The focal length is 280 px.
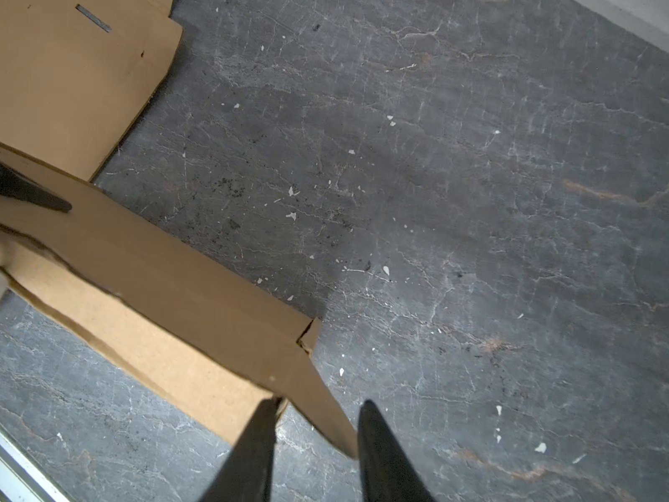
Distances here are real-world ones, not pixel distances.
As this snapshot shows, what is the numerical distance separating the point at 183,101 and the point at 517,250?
386 mm

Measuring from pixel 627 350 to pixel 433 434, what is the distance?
0.196 m

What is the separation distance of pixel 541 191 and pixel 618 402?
19.6 centimetres

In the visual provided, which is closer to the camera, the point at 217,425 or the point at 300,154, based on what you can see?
the point at 217,425

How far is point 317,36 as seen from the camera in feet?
1.035

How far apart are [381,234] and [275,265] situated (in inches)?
4.47

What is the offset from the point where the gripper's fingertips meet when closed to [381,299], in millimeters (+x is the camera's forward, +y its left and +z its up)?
(194, -53, 5)

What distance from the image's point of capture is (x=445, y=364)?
0.924 ft

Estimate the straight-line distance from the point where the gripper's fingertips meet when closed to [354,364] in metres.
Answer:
0.197

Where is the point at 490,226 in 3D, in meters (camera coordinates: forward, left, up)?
(0.295, -0.155, 0.023)

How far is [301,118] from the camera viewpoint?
306 mm

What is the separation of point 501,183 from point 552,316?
13.0 centimetres

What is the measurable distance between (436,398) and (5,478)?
0.451m

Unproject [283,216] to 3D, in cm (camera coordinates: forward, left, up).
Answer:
(29.6, 5.6, 3.4)

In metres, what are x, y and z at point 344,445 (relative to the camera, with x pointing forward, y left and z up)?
(0.096, -0.003, -0.062)

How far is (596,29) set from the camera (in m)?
0.314

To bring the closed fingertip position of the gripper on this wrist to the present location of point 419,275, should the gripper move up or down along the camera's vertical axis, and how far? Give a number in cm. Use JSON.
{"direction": "up", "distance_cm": 2.7}

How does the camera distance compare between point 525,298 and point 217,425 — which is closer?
point 217,425

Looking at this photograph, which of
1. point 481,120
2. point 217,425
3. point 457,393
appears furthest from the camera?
point 481,120

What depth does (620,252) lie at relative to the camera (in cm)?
29.2

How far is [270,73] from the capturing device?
1.022 ft

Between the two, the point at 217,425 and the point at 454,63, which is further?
the point at 454,63

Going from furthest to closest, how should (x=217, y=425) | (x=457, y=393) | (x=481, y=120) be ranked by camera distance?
(x=481, y=120) > (x=457, y=393) > (x=217, y=425)

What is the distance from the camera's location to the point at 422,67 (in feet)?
1.021

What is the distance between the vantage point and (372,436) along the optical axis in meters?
0.074

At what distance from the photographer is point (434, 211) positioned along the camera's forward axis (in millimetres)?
296

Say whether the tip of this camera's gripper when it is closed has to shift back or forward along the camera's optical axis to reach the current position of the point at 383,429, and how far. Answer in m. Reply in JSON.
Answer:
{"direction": "back", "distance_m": 0.017}
